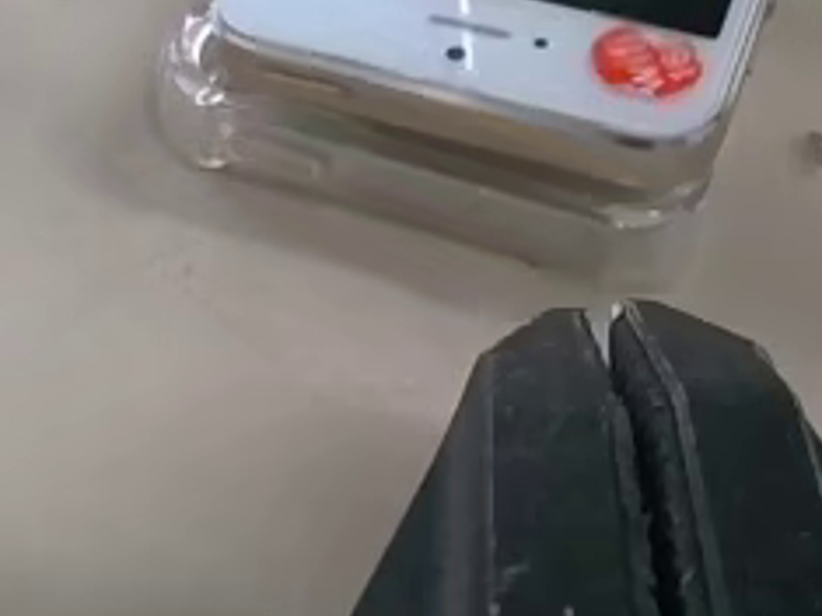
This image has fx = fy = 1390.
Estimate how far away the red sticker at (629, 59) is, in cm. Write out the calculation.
True size ≈ 1.1 cm
Edges: (592, 49), (696, 77)
Apparent size = √((696 - 592)² + (77 - 49)²) = 108 px
Distance = focal length · true size / apparent size = 1390 · 1.1 / 108 = 14.2 cm
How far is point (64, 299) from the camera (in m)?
0.129
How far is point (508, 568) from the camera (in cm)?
6.5
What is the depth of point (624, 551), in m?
0.067
